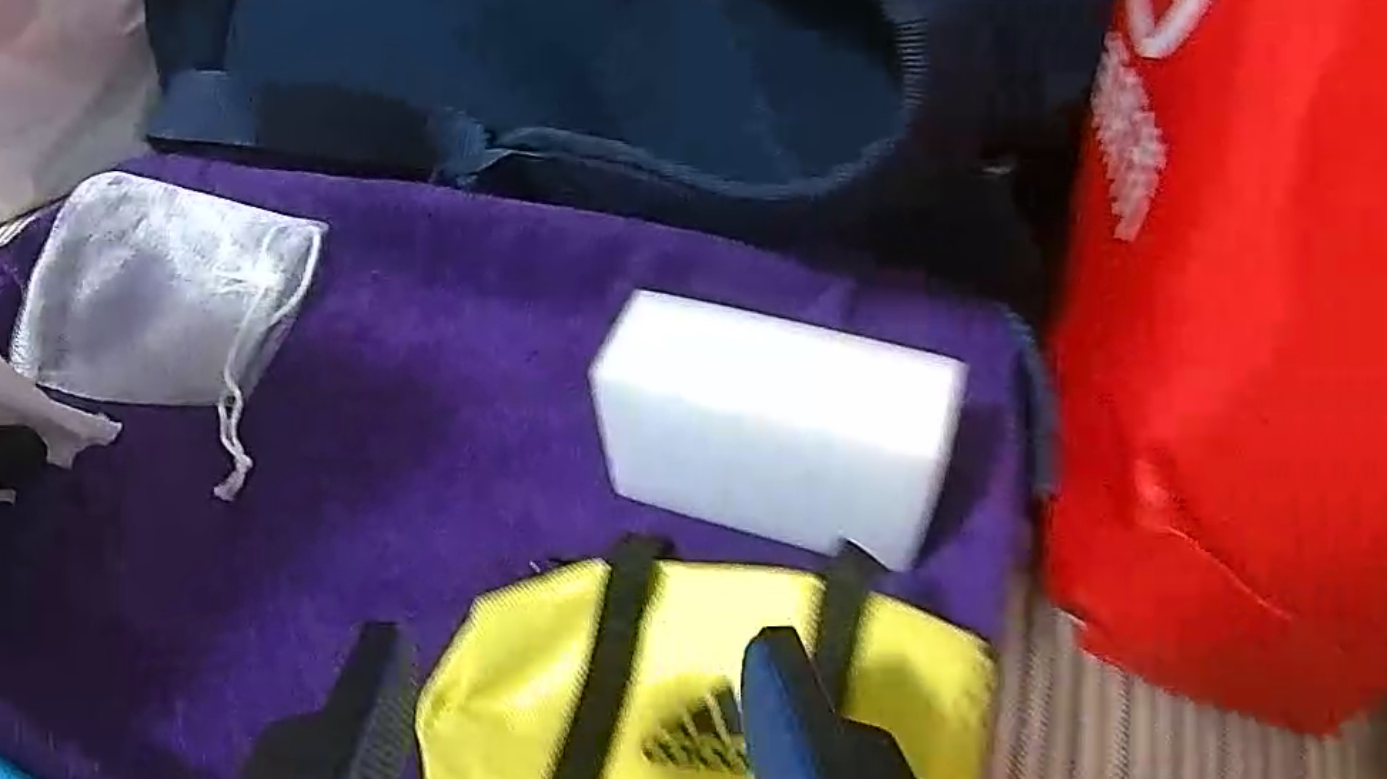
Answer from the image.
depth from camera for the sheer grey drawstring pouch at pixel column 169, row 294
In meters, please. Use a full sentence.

In camera coordinates, the sheer grey drawstring pouch at pixel column 169, row 294 has a depth of 0.285m.

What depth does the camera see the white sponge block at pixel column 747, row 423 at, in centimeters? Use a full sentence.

The distance from the camera to the white sponge block at pixel column 747, row 423 is 19.1cm.

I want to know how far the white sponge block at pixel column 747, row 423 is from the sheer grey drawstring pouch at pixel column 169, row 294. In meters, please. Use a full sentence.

In the real scene, the white sponge block at pixel column 747, row 423 and the sheer grey drawstring pouch at pixel column 169, row 294 are separated by 0.209m, point to point.

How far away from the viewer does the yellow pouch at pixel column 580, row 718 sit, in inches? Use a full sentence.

The yellow pouch at pixel column 580, row 718 is at a depth of 6.7in.

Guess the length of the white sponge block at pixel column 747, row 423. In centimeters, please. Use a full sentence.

Lengthwise, the white sponge block at pixel column 747, row 423 comes in at around 8.2cm.

